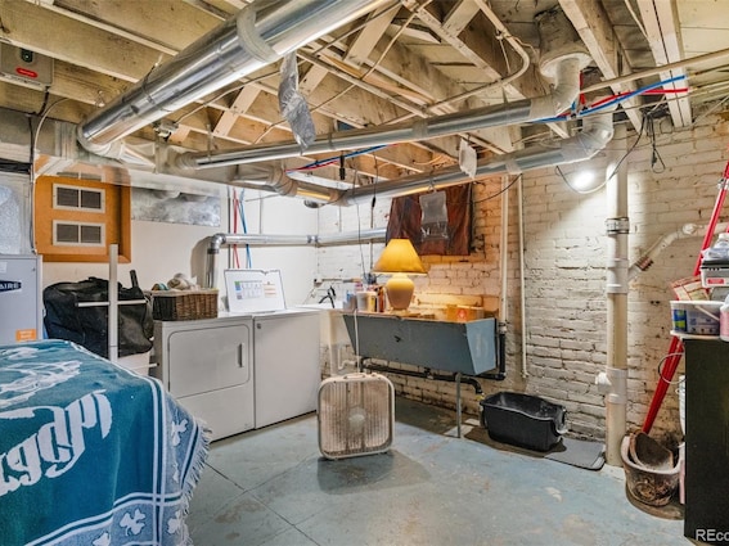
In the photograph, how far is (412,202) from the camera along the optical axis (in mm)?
4281

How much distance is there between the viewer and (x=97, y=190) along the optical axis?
3.86 m

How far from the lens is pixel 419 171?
403cm

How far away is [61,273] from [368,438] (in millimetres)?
2970

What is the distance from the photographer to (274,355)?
13.4 ft

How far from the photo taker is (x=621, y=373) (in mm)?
2957

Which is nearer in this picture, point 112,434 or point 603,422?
point 112,434

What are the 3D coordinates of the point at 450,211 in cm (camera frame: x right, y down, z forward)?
(83, -59, 406)

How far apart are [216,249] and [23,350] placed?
2699 mm

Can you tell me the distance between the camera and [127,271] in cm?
400

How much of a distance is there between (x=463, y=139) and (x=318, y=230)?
289cm

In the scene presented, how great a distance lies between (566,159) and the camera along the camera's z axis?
2780 millimetres

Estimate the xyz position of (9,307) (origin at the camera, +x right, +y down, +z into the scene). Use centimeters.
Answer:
(-209, 20, 252)

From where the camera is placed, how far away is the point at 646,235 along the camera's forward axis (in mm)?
3081

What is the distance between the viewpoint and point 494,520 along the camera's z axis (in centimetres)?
235

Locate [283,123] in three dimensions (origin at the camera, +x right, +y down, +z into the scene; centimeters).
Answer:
(-55, -101, 287)

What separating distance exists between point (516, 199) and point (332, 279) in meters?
2.48

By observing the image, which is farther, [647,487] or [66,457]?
[647,487]

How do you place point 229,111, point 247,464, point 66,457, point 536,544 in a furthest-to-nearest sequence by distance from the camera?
point 247,464
point 229,111
point 536,544
point 66,457

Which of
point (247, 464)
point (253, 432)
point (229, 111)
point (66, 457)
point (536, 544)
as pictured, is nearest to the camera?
point (66, 457)

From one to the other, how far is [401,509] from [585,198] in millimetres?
2667

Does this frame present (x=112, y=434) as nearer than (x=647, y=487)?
Yes

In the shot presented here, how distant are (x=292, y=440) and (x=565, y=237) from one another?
112 inches
